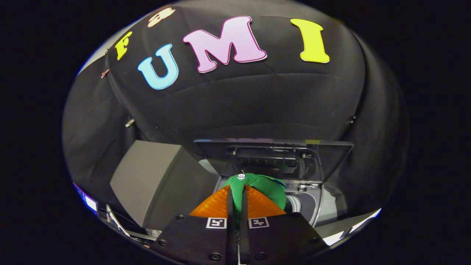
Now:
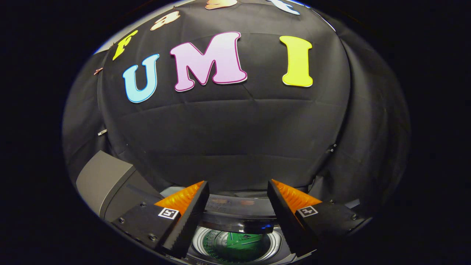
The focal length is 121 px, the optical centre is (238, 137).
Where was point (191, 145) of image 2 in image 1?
[221, 118]
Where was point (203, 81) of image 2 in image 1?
[225, 62]
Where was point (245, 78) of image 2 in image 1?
[265, 56]
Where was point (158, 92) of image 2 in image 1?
[181, 76]
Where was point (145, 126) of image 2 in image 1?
[174, 107]
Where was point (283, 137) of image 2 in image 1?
[306, 108]
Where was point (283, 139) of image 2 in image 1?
[305, 109]
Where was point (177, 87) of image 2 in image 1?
[200, 69]
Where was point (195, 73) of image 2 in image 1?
[216, 55]
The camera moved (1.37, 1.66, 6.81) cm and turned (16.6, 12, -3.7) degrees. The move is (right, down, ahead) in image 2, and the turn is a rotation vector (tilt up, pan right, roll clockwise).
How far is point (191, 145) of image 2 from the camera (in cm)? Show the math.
In image 1: (221, 118)
Lens distortion: small
Corrected for the turn = (221, 118) rotated by (-16.6, -12, 3.7) degrees = (194, 151)
Parallax in y = 151 - 145 = 6 px, too small to triangulate
Depth ≈ 70.1 cm
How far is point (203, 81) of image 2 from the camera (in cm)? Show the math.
In image 1: (225, 62)
Lens distortion: too large to triangulate
Depth ≈ 48.9 cm
